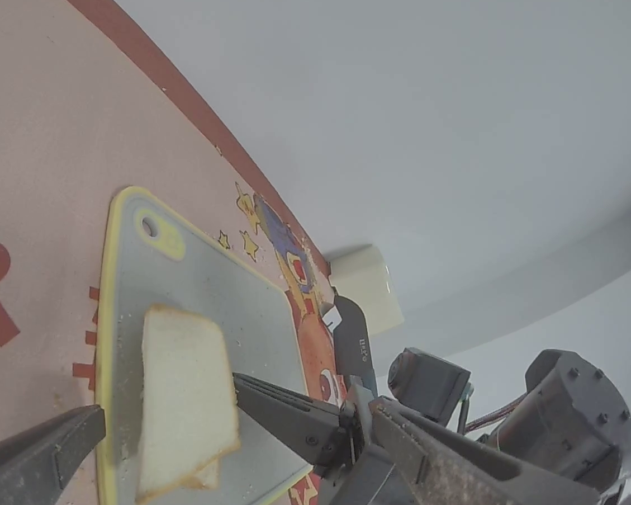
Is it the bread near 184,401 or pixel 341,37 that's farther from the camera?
Pixel 341,37.
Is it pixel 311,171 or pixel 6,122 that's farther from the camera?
Pixel 311,171.
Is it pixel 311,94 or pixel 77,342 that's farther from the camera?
Pixel 311,94.
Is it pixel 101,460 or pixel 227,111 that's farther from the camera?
Pixel 227,111.
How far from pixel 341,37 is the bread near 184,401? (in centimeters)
About 44.9 cm.
